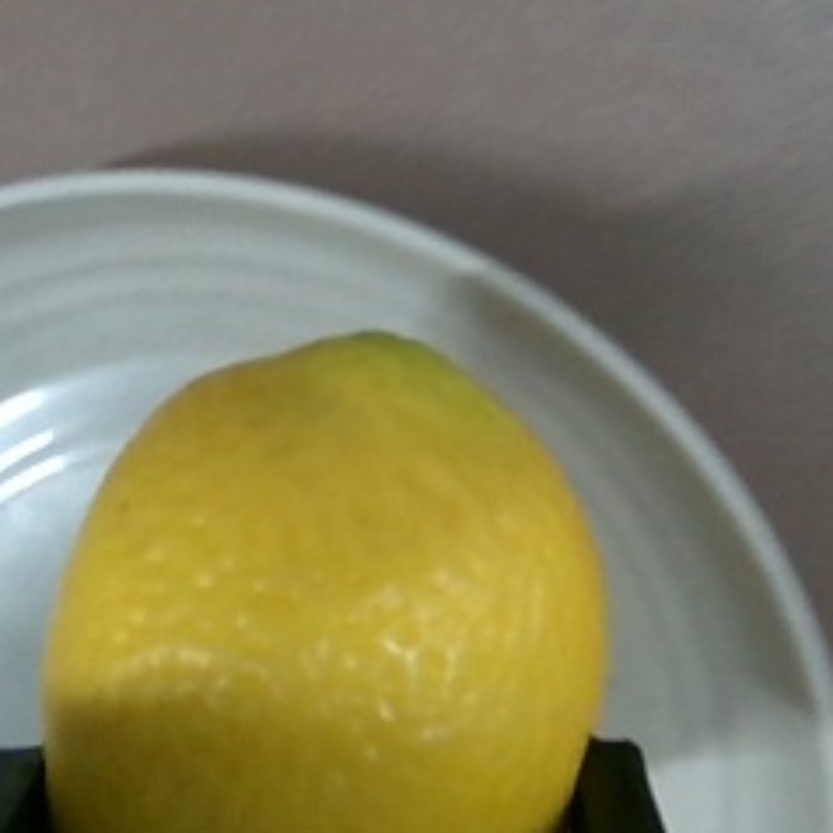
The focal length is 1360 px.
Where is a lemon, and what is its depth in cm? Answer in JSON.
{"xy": [330, 638], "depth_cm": 12.8}
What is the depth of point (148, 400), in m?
0.20
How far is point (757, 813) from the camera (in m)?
0.19
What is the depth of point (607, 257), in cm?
20.4
